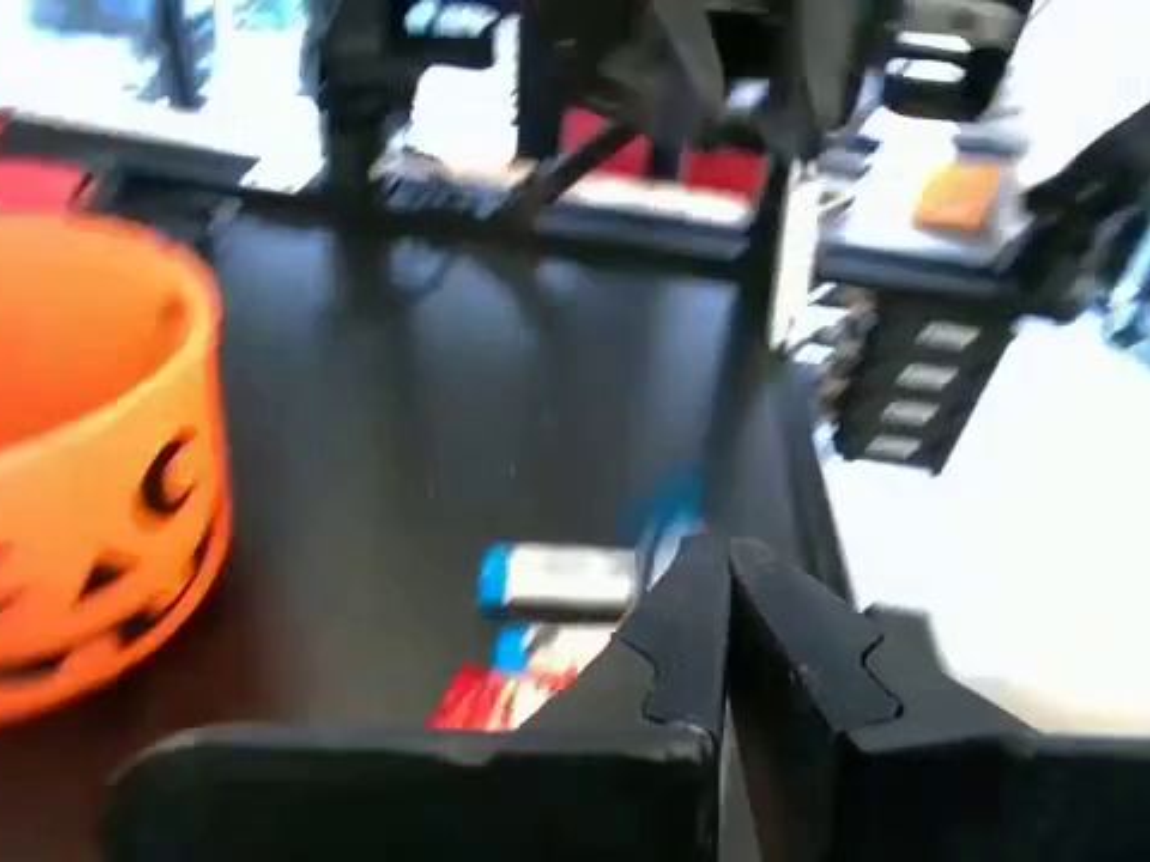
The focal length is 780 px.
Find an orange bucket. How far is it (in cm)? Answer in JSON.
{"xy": [37, 451], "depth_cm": 21.8}
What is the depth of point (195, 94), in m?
2.098
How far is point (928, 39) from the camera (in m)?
0.221
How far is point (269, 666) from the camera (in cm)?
32.7
